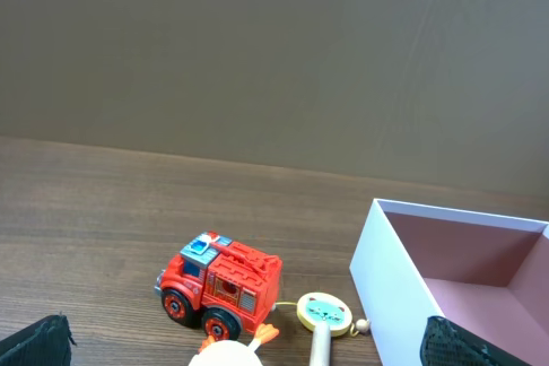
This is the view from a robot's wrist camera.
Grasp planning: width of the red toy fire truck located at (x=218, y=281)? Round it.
About 9 cm, judging by the image.
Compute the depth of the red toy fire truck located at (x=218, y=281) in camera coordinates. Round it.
It's roughly 28 cm from the lens.
